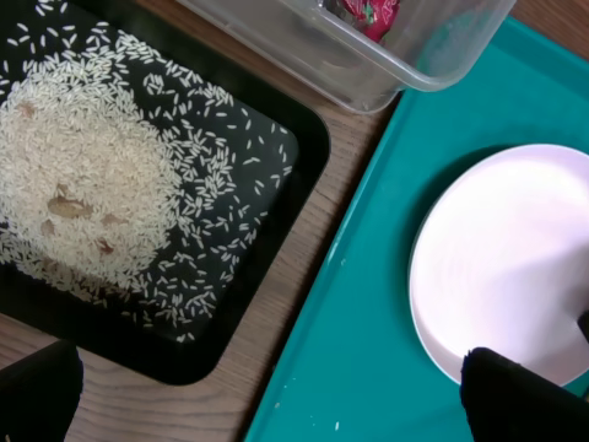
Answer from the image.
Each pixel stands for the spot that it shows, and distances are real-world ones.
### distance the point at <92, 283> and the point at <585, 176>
359mm

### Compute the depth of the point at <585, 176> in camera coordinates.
304mm

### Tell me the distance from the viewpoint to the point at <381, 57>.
172mm

